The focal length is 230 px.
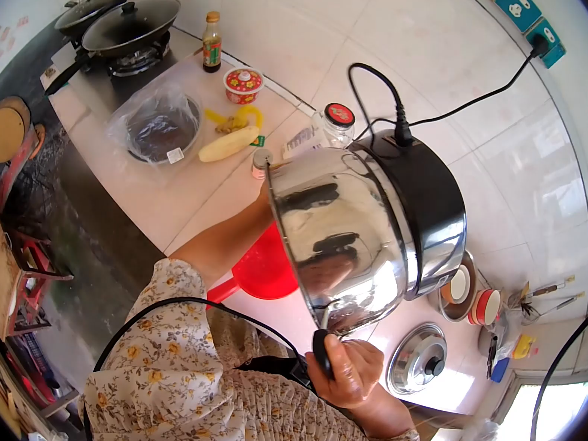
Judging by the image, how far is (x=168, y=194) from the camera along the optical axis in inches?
20.27

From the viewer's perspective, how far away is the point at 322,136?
550 mm

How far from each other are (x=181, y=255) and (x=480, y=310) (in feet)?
3.048

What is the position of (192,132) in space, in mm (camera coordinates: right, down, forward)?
(-242, -207, 484)

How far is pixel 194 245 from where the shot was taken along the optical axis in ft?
1.020

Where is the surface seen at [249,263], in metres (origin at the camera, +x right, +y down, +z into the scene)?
(-0.100, 0.099, 0.515)

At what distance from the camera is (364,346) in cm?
22.0

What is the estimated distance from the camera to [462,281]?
0.649 m

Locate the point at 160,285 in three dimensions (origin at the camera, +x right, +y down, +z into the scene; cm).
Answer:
(-15.7, 7.9, 23.4)

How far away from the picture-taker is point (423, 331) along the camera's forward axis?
0.640 metres

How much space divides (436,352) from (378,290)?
623mm

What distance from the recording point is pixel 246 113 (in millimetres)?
631

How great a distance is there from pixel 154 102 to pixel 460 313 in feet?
3.712

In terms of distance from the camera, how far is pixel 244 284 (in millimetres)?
477

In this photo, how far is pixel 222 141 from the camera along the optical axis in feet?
1.799
